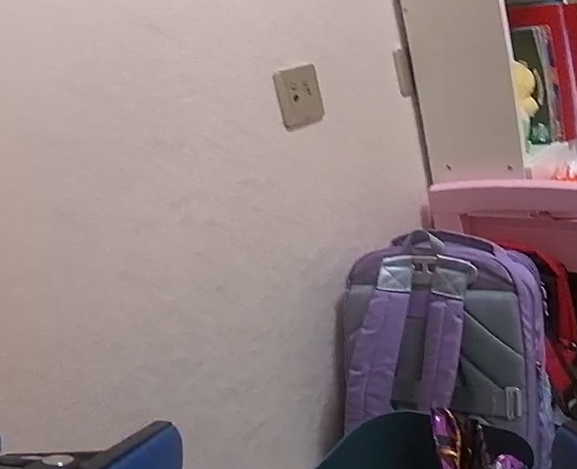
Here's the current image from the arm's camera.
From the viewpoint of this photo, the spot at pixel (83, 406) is 62 centimeters away.
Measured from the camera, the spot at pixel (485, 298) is 71 centimeters away.
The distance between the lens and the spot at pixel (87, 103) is 61 centimeters.
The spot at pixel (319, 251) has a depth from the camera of 87 centimeters.
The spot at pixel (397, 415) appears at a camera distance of 62 centimeters.
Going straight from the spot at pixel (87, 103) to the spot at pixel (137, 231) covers 16 centimeters.
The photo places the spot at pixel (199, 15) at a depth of 71 centimeters.
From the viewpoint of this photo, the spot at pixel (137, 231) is 67 centimeters away.
